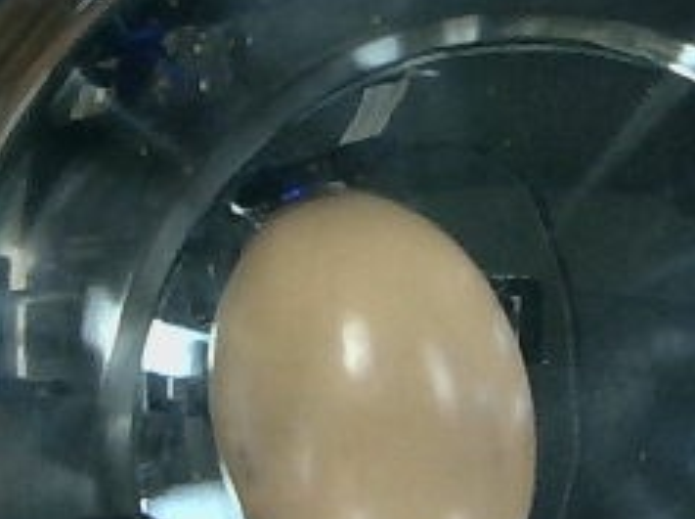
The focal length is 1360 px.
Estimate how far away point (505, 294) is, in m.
0.225
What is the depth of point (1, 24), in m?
0.163
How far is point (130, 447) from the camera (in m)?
0.205
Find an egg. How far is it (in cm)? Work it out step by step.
Pixel: (370, 391)
Edges: (218, 453), (525, 376)
Apparent span = sqrt((525 - 218)**2 + (453 - 376)**2) = 317 px
Real span ~ 4.4 cm
Depth = focal length * real span / apparent span = 1360 * 4.4 / 317 = 18.9 cm
